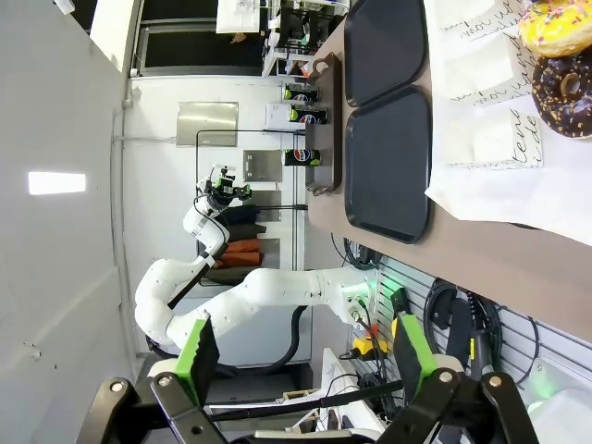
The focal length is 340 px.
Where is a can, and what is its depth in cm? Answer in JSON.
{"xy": [292, 157], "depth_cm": 97.9}
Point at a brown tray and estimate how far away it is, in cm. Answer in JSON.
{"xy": [324, 138], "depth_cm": 97.3}
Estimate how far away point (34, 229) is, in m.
1.963
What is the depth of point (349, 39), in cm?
74.0
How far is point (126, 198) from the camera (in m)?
3.764
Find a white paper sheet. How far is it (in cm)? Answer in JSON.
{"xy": [548, 198], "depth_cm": 26.5}
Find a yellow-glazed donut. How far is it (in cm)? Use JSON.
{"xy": [546, 37], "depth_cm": 18.1}
